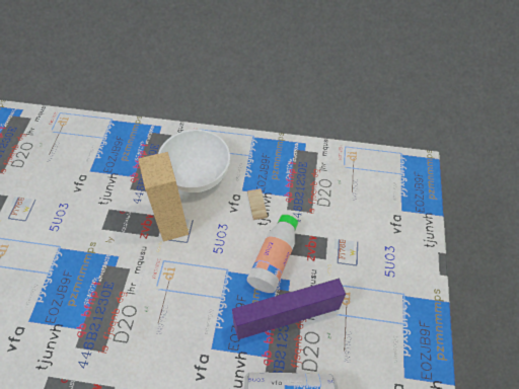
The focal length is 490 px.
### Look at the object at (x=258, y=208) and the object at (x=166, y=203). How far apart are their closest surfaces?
0.10 m

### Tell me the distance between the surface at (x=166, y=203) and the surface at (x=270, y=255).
0.16 m

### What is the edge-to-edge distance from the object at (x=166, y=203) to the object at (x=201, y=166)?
0.01 m

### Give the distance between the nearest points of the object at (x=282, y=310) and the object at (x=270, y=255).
0.02 m

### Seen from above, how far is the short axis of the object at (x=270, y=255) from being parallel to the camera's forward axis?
68 degrees

